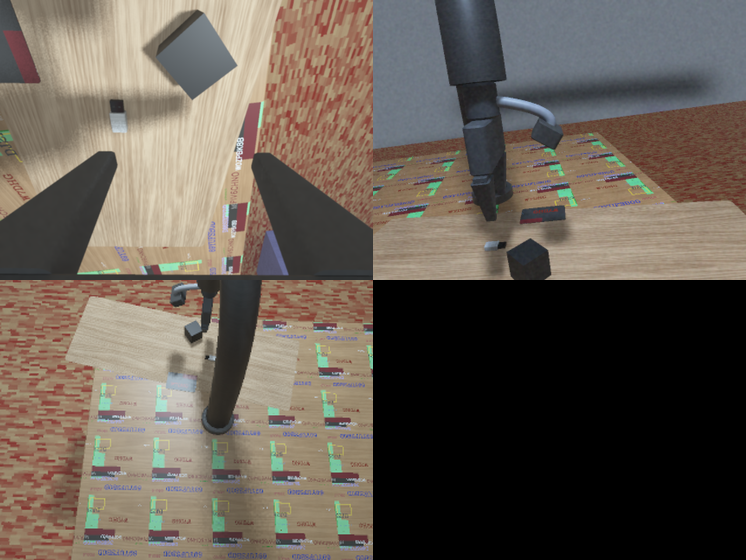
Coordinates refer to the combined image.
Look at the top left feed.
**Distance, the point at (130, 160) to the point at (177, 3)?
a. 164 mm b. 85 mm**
a

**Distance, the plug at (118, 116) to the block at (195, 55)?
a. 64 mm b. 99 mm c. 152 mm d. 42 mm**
b

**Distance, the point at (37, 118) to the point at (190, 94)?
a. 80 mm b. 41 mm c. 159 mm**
c

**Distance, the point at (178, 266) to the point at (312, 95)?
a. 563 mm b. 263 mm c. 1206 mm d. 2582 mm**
c

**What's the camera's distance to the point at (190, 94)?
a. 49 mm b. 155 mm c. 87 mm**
b

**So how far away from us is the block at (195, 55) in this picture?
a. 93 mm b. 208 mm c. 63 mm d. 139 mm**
d

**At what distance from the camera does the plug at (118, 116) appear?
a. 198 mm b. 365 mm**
a

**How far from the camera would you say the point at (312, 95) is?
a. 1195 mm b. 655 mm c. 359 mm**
a

